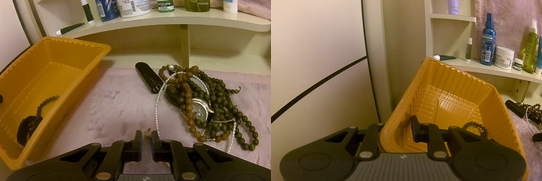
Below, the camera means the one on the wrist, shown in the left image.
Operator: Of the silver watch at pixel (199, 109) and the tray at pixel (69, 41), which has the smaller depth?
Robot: Should be the silver watch.
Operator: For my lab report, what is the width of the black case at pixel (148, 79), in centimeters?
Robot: Probably around 2.5 cm.
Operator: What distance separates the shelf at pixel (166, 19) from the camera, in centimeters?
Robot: 20.6 cm or so.
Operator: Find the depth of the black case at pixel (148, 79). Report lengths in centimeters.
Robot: It's roughly 23.2 cm from the lens.
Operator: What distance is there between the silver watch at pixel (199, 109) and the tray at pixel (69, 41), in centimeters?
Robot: Somewhere around 29.9 cm.
